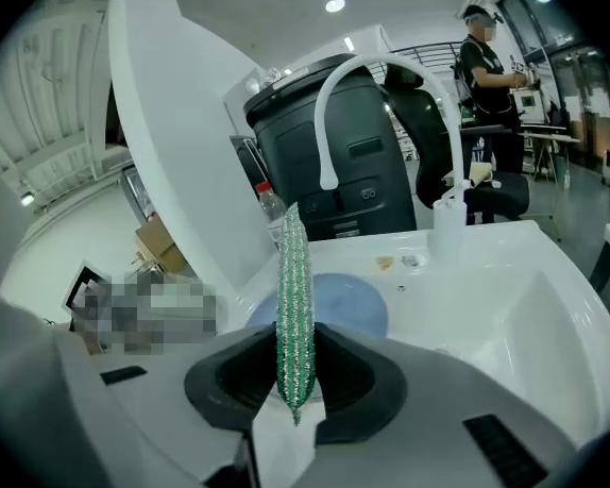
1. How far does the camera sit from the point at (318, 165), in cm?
approximately 55.5 cm
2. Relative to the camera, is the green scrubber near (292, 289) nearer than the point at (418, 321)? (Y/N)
Y
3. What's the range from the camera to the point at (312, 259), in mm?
approximately 408 mm
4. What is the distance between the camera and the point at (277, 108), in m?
approximately 0.485 m
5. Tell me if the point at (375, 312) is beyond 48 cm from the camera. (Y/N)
N
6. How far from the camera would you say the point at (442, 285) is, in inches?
approximately 8.8 in
